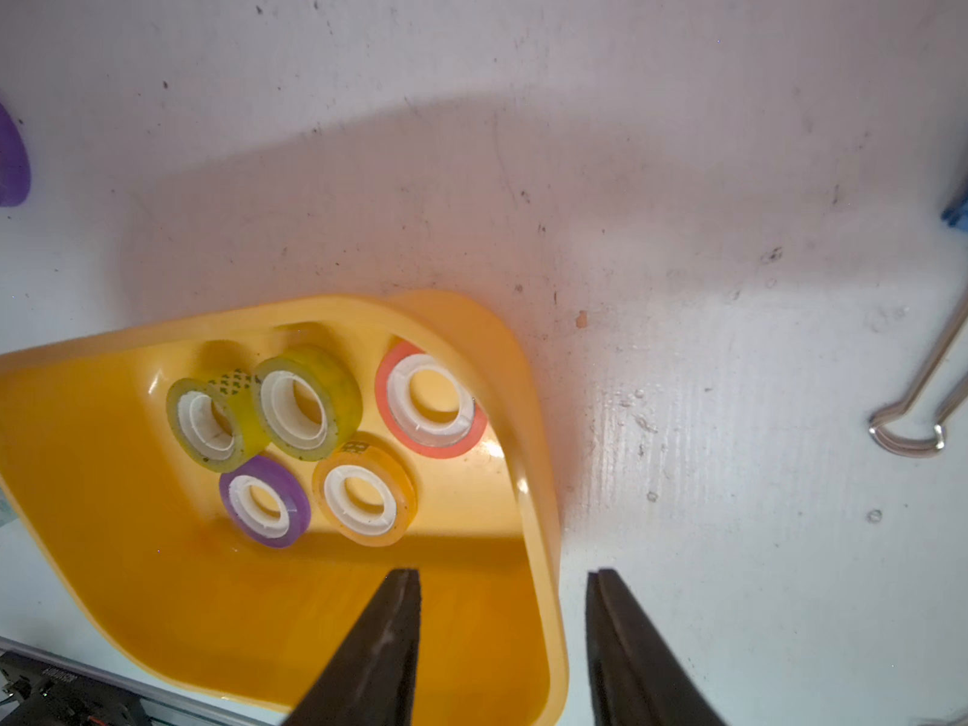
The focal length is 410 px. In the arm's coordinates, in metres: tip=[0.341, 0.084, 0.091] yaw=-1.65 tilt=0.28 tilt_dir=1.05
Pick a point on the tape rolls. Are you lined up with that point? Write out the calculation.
Tape rolls: at (346, 392)
Where the gripper would land: (534, 538)
Error right in the picture ~ -0.098 m
Error up in the picture ~ 0.006 m
Picture right, in the arm's axes = (cos(yaw), sin(yaw)) = (cos(-1.65), sin(-1.65)) = (-0.079, -0.997)
Picture up, in the arm's axes = (-sin(yaw), cos(yaw)) = (0.997, -0.079)
Move = error right * picture right + error up * picture up = -0.098 * (-0.079, -0.997) + 0.006 * (0.997, -0.079) = (0.014, 0.097) m
Goal = tip + move = (0.341, 0.084) + (0.014, 0.097) = (0.355, 0.181) m
Distance to move = sqrt(0.014**2 + 0.097**2) = 0.098 m
Lined up (within 0.02 m)? 0.098 >= 0.02, so no
